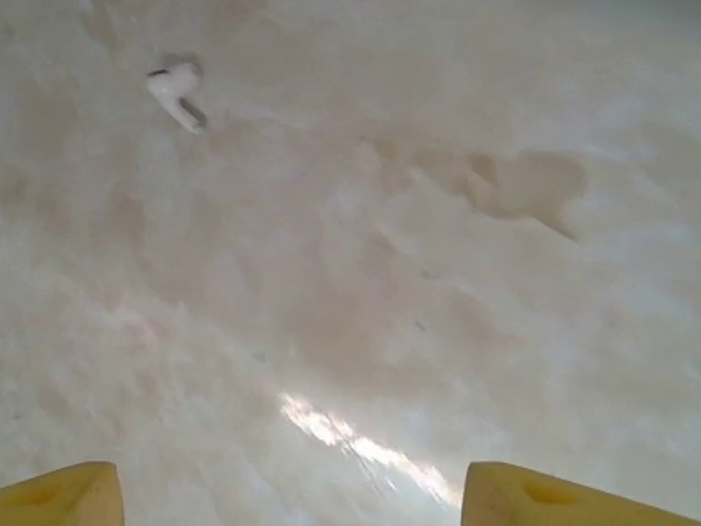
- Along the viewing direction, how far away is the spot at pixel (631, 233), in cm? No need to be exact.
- Approximately 22 cm.
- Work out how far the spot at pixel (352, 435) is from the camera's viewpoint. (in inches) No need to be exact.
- Close to 10 in.
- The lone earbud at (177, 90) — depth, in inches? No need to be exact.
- Estimated at 11 in.
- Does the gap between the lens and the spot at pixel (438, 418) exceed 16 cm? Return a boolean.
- true
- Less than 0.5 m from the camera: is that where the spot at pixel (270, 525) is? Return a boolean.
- true
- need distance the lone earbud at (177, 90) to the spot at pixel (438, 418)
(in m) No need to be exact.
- I get 0.17 m.
